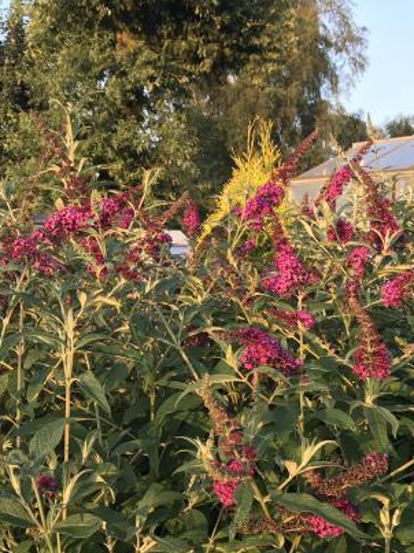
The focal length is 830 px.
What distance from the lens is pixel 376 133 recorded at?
12.0 feet

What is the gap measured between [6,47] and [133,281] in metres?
22.4

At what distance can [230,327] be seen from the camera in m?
2.47

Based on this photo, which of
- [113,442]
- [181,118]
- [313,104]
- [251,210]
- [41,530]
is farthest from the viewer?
[313,104]

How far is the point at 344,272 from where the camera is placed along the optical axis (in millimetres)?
2777

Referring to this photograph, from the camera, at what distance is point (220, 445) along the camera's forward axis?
178 cm

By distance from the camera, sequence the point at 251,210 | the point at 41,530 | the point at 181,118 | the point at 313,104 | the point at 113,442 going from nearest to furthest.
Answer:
the point at 41,530
the point at 113,442
the point at 251,210
the point at 181,118
the point at 313,104

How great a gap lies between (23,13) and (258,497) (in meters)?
21.6

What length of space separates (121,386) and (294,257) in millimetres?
651

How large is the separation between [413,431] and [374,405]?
0.13 m

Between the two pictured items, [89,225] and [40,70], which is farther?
[40,70]

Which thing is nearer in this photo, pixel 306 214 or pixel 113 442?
pixel 113 442

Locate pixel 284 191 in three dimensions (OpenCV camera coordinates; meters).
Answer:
(0.32, -0.35, 3.42)

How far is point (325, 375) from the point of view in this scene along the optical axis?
243 cm

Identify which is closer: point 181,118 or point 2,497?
point 2,497

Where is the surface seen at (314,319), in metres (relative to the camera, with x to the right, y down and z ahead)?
(0.32, 0.13, 2.49)

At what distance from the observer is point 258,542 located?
1.86 m

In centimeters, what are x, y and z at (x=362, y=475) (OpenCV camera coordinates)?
(33, 42, 178)

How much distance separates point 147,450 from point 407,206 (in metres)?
2.26

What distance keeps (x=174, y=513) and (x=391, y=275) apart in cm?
129

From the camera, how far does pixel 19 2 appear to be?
23.0 meters

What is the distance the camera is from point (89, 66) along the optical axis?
1915 cm

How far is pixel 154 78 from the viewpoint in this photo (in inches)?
771
